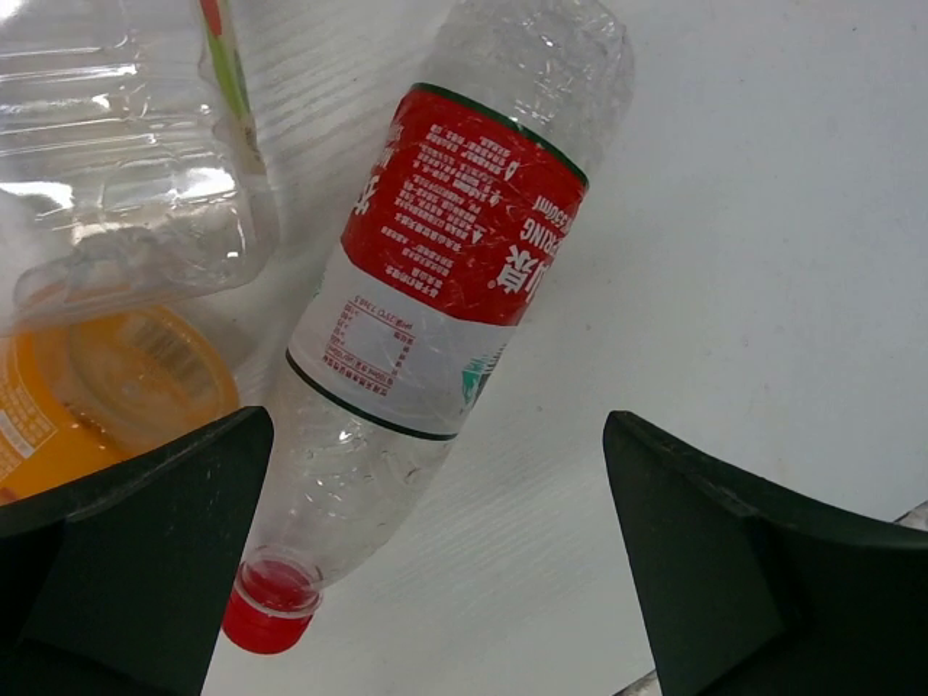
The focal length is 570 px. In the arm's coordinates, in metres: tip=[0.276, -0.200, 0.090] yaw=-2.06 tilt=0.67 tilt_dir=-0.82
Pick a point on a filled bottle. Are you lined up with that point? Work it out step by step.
Filled bottle: pixel (102, 384)
Going straight down, the gripper lands at: (428, 407)
Error right in the picture ≈ -0.082 m
Error up in the picture ≈ 0.012 m
Picture right, in the arm's axes = (cos(yaw), sin(yaw)) = (cos(-2.06), sin(-2.06)) = (-0.470, -0.883)
Picture up, in the arm's axes = (-sin(yaw), cos(yaw)) = (0.883, -0.470)
Move = error right * picture right + error up * picture up = -0.082 * (-0.470, -0.883) + 0.012 * (0.883, -0.470) = (0.049, 0.067) m
Goal = tip + move = (0.276, -0.200) + (0.049, 0.067) = (0.325, -0.133) m
Distance to move = sqrt(0.049^2 + 0.067^2) = 0.083 m
Lined up (within 0.02 m)? 0.083 >= 0.02, so no
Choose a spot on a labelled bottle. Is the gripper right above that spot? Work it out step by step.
Labelled bottle: pixel (435, 305)
Going straight down, the gripper lands at: (428, 407)
Error right in the picture ≈ 0.001 m
Error up in the picture ≈ 0.029 m
Picture right, in the arm's axes = (cos(yaw), sin(yaw)) = (cos(-2.06), sin(-2.06)) = (-0.470, -0.883)
Picture up, in the arm's axes = (-sin(yaw), cos(yaw)) = (0.883, -0.470)
Move = error right * picture right + error up * picture up = 0.001 * (-0.470, -0.883) + 0.029 * (0.883, -0.470) = (0.025, -0.015) m
Goal = tip + move = (0.276, -0.200) + (0.025, -0.015) = (0.301, -0.215) m
Distance to move = sqrt(0.025^2 + (-0.015)^2) = 0.029 m
Lined up (within 0.02 m)? 0.029 >= 0.02, so no
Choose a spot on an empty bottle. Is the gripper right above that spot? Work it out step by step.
Empty bottle: pixel (131, 160)
Going straight down, the gripper lands at: (428, 407)
Error right in the picture ≈ -0.066 m
Error up in the picture ≈ 0.065 m
Picture right, in the arm's axes = (cos(yaw), sin(yaw)) = (cos(-2.06), sin(-2.06)) = (-0.470, -0.883)
Picture up, in the arm's axes = (-sin(yaw), cos(yaw)) = (0.883, -0.470)
Move = error right * picture right + error up * picture up = -0.066 * (-0.470, -0.883) + 0.065 * (0.883, -0.470) = (0.088, 0.028) m
Goal = tip + move = (0.276, -0.200) + (0.088, 0.028) = (0.364, -0.172) m
Distance to move = sqrt(0.088^2 + 0.028^2) = 0.092 m
Lined up (within 0.02 m)? 0.092 >= 0.02, so no
